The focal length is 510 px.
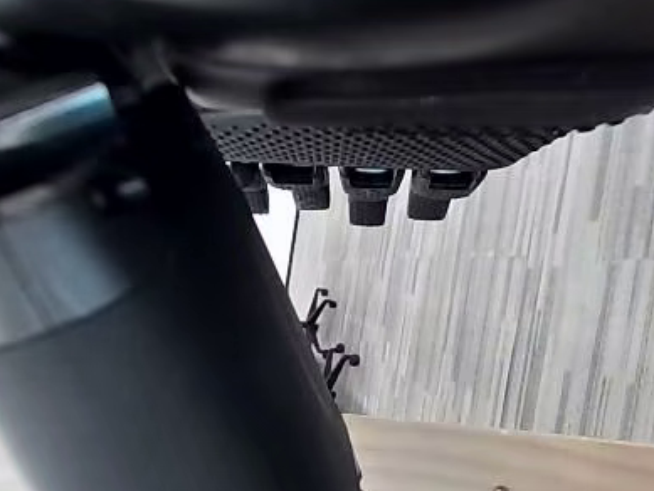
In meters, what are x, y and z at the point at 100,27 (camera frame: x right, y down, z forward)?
(-0.023, -0.022, 0.053)

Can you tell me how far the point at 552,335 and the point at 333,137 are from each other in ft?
4.200

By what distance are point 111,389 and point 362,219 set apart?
109 mm

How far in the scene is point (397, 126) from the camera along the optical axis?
7.0cm

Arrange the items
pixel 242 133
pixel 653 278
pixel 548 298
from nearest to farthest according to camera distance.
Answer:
1. pixel 242 133
2. pixel 653 278
3. pixel 548 298

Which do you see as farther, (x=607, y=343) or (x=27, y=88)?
(x=607, y=343)

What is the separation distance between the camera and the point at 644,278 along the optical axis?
3.222ft

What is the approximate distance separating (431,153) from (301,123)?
2.7 centimetres

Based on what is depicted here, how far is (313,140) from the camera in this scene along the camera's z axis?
0.249ft

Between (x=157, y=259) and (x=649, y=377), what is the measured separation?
1.102 meters

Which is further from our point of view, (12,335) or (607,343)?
(607,343)

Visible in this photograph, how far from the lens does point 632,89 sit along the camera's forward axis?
60 mm

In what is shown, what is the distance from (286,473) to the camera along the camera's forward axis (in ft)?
0.211

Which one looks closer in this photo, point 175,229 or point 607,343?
point 175,229

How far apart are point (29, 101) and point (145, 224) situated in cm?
1.6

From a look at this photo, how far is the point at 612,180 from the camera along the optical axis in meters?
1.104

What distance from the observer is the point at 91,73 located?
0.054 metres

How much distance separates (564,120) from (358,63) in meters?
0.030

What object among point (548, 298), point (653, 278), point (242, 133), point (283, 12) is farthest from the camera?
point (548, 298)

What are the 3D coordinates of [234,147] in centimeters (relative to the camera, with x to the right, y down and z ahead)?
(-1.4, -1.5, 7.9)

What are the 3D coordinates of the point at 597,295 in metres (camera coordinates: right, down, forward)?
(0.596, 0.109, 1.091)

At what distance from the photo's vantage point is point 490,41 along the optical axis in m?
0.054

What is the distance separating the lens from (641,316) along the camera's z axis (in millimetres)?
971
